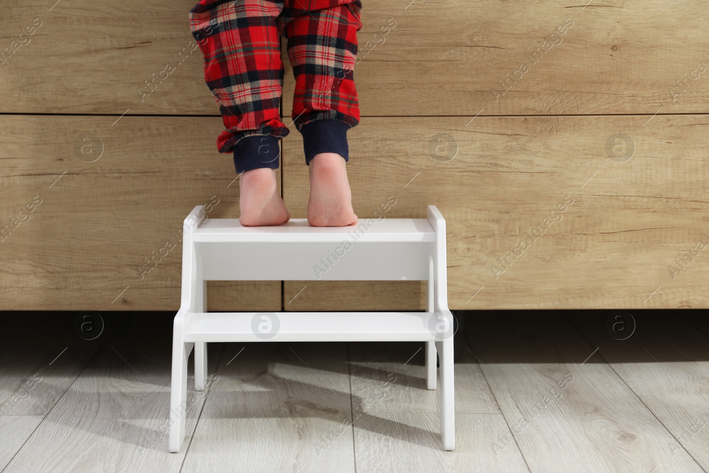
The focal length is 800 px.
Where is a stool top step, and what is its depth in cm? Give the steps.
Position in the image: (316, 233)
Edges: (193, 233), (433, 231)
Size in the image = sqrt((433 - 193)**2 + (233 - 231)**2) = 240 px
True size ~ 32.0 cm
Depth = focal length * true size / size in the image = 800 * 32.0 / 240 = 106.7 cm
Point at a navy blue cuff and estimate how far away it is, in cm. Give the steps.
Position in the image: (325, 138)
Edges: (303, 139), (347, 138)
Size in the image = sqrt((347 - 303)**2 + (139 - 138)**2) = 44 px
True size ~ 5.8 cm
Depth = focal length * true size / size in the image = 800 * 5.8 / 44 = 105.5 cm
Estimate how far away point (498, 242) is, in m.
1.19
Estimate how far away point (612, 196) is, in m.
1.18
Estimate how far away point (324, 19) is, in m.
1.03
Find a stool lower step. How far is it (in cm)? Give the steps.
Position in the image: (317, 326)
Edges: (186, 327), (452, 321)
Size in the image = sqrt((452 - 186)**2 + (327 - 321)**2) = 266 px
True size ~ 34.3 cm
Depth = focal length * true size / size in the image = 800 * 34.3 / 266 = 103.2 cm
